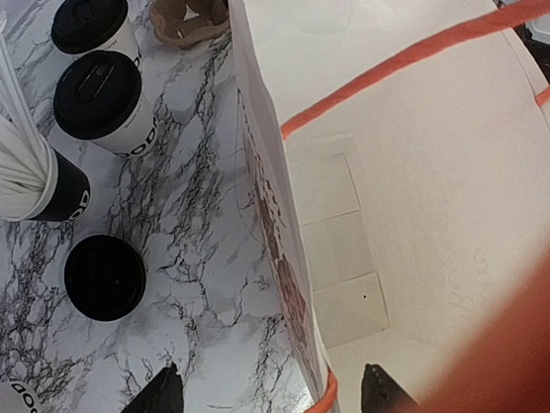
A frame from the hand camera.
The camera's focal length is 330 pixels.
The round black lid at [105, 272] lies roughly 29.1 cm from the fingertips.
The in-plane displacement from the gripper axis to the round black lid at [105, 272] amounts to 17.6 cm to the left and 10.9 cm down.
